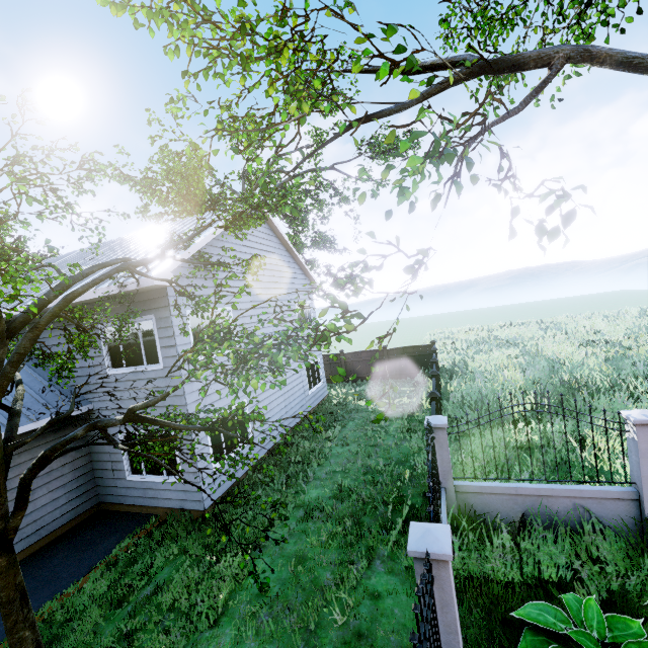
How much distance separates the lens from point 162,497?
28.4ft

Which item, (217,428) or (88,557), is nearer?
(217,428)

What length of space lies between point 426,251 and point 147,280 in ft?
20.9

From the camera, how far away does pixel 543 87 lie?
4305 millimetres

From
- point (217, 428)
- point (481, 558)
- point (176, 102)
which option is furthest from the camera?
point (176, 102)

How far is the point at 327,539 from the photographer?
668 centimetres

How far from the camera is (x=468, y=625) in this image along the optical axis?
4.77m

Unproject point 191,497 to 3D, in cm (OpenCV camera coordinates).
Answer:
(-340, 447, 834)

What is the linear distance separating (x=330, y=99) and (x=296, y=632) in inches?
296

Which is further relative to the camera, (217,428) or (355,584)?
(355,584)

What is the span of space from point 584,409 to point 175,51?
1464 centimetres

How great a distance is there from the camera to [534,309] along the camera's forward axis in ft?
171

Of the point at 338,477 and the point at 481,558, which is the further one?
the point at 338,477

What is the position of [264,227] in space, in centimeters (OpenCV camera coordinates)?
(-242, -394, 1322)

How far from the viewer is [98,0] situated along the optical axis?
4836 mm

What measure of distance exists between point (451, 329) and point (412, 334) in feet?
20.6

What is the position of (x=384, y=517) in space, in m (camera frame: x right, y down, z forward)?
(1.34, 4.31, 7.20)

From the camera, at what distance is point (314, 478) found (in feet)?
30.8

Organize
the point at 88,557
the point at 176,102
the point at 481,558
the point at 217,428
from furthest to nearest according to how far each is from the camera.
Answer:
1. the point at 88,557
2. the point at 176,102
3. the point at 481,558
4. the point at 217,428

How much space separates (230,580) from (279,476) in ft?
11.9

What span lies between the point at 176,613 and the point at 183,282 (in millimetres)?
6855

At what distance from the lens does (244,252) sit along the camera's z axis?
11.5m

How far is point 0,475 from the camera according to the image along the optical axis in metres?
4.11
